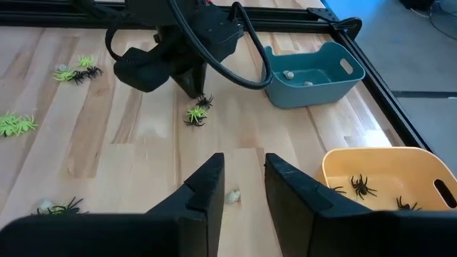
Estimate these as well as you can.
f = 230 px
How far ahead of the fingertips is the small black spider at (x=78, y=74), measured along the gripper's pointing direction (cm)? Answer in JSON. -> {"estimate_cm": 28.9}
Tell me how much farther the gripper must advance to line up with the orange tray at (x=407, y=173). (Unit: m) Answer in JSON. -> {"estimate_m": 0.164}
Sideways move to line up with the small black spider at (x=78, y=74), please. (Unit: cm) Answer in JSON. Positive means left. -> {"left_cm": 25.6}
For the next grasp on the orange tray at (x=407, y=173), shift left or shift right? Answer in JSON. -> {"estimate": "right"}
